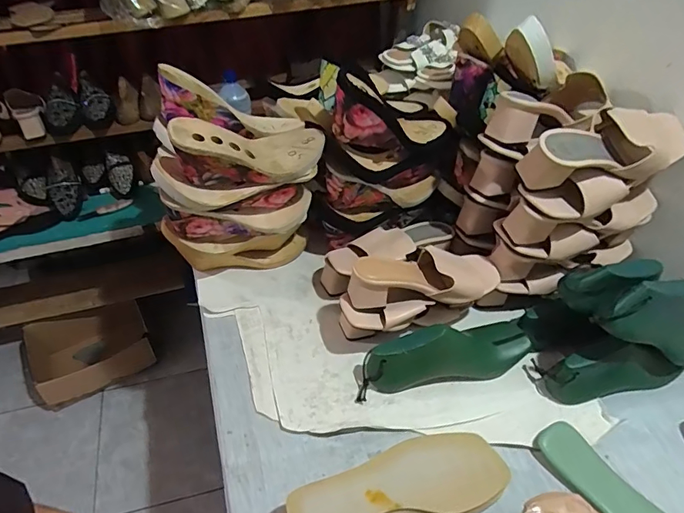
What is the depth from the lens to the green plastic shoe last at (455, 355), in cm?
64.8
